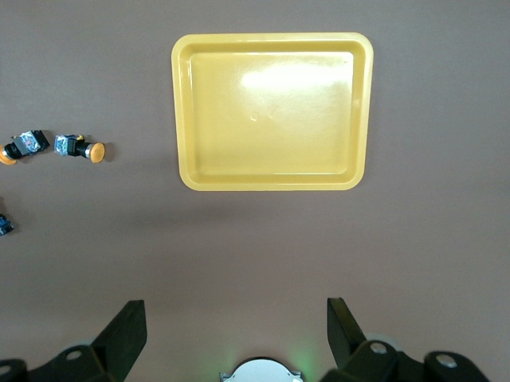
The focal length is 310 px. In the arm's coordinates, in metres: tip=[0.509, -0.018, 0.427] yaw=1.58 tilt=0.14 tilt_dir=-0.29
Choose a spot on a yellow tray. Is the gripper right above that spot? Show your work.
Yellow tray: pixel (272, 105)
Where the gripper would land: (258, 166)
Gap right in the image ≈ 0.025 m
Gap up in the image ≈ 0.111 m
Image right, in the arm's axes = (cos(yaw), sin(yaw)) = (cos(1.58), sin(1.58)) = (-0.009, 1.000)
Image up, in the arm's axes = (-sin(yaw), cos(yaw)) = (-1.000, -0.009)
Move = gap right × image right + gap up × image up = 0.025 × (-0.009, 1.000) + 0.111 × (-1.000, -0.009) = (-0.111, 0.024) m
New position = tip + move = (0.509, -0.018) + (-0.111, 0.024) = (0.398, 0.006) m
Length of the move = √((-0.111)² + 0.024²) = 0.114 m
Lined up (within 0.02 m)? 0.114 ≥ 0.02, so no
